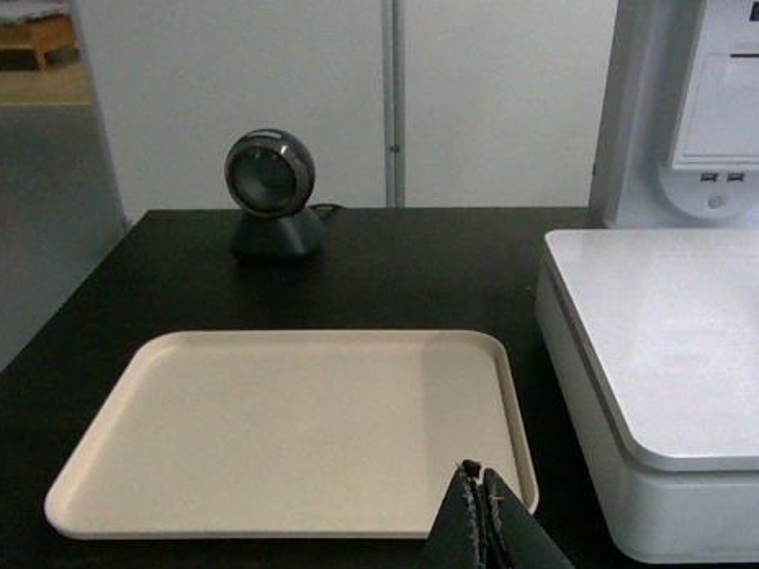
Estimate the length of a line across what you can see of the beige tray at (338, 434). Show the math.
Actual size ≈ 30.2 cm
Edges: (85, 434), (522, 434)
Size in pixels = 522 - 85 = 437 px
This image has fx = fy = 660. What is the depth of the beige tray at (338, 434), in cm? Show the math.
Depth = focal length × actual size / size in pixels = 660 × 30.2 / 437 = 45.6 cm
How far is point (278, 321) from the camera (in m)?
0.606
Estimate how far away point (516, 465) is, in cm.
43.5
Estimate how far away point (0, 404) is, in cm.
50.1
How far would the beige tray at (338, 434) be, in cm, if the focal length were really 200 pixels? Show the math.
Depth = focal length × actual size / size in pixels = 200 × 30.2 / 437 = 13.8 cm
